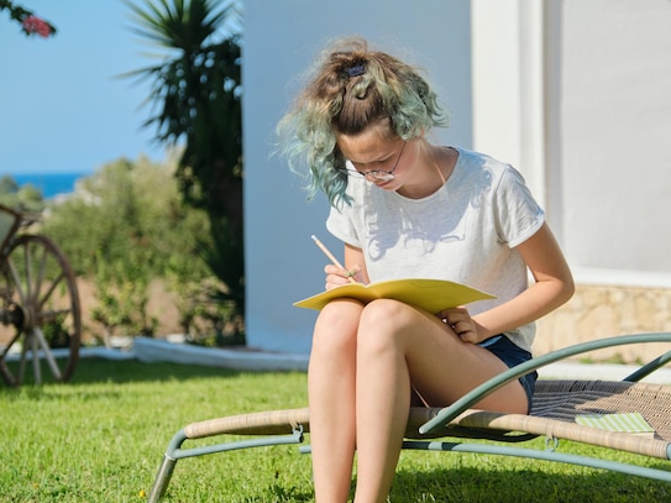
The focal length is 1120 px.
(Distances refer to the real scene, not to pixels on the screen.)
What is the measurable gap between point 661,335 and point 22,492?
209cm

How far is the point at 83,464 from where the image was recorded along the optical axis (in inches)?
152

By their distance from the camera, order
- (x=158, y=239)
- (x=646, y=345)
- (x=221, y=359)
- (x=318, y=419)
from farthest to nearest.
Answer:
(x=158, y=239)
(x=221, y=359)
(x=646, y=345)
(x=318, y=419)

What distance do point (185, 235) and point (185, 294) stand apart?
30.3 feet

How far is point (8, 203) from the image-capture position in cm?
2945

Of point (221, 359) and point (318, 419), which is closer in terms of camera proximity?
point (318, 419)

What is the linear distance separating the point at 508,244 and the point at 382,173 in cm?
39

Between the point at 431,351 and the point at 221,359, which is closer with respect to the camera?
the point at 431,351

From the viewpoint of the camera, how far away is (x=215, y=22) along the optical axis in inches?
430

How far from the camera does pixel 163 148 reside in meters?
11.3

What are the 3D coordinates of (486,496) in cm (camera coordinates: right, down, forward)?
(45, 73, 333)

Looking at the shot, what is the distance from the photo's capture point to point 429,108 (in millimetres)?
2778

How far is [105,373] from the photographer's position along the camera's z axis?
7695 mm

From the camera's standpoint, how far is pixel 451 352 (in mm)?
2725

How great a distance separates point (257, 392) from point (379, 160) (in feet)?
10.9

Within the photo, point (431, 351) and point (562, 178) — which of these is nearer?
point (431, 351)

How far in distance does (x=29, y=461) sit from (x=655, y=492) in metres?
2.08

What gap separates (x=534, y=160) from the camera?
281 inches

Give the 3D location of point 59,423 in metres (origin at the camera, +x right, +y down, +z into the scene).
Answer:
(-1.17, 0.73, 4.80)

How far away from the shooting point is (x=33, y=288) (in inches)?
280

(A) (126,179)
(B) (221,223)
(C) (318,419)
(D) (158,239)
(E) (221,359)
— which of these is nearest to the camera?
(C) (318,419)

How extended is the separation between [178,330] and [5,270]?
549 centimetres

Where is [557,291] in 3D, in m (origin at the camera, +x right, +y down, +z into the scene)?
(0.56, 0.10, 2.84)
